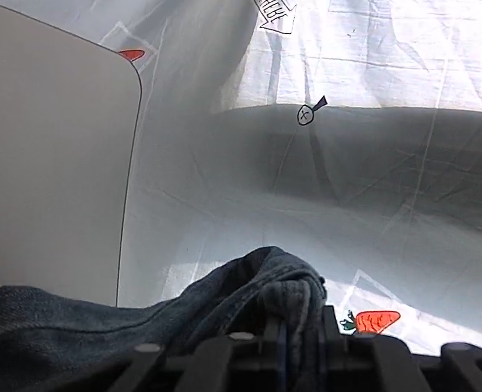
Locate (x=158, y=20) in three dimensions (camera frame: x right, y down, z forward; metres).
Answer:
(-0.120, -0.240, 0.560)

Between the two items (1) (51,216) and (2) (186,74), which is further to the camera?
(2) (186,74)

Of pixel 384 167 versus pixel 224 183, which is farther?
pixel 224 183

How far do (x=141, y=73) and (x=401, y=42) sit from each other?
33.2 centimetres

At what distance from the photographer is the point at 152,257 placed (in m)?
0.553

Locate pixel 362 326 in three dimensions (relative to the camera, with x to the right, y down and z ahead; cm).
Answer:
(13.7, 15.1, 46.9)

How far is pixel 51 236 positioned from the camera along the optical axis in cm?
44.9

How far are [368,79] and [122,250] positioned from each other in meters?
0.371

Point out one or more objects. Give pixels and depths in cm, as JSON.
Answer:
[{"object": "white sheet", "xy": [442, 36], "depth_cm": 45.2}]

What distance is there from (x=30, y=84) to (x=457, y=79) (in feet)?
1.547

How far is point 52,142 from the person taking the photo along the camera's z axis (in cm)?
44.7

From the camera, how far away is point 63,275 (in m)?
0.460

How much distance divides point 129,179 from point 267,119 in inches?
8.36

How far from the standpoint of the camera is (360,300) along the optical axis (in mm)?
476

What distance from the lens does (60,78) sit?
44.7 centimetres

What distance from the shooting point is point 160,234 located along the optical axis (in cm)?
56.1

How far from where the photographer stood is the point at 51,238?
450 mm

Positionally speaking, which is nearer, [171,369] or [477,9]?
[171,369]
